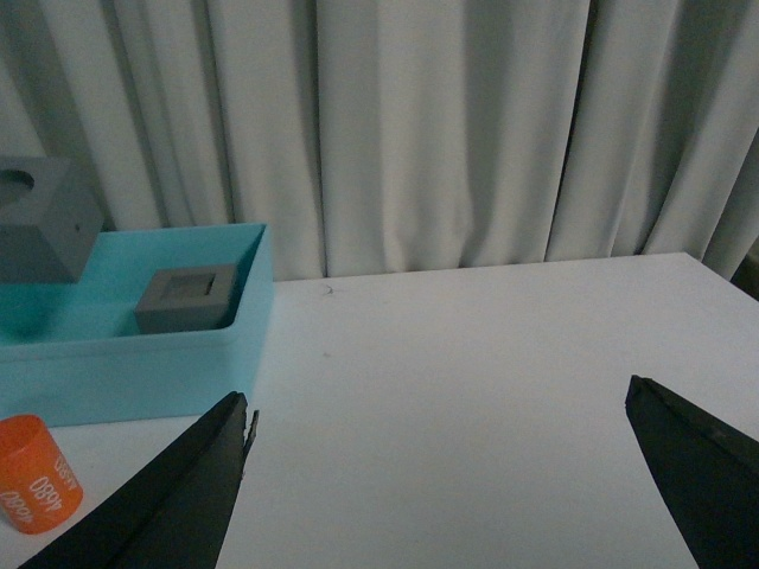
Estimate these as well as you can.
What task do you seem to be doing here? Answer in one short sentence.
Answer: It looks like sorting or packing objects on a table, using an open bin.
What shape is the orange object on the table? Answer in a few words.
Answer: a short cylinder
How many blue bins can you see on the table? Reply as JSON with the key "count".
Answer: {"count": 1}
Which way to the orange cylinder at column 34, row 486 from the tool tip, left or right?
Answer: The lateral correction needed for the orange cylinder at column 34, row 486 is to the left.
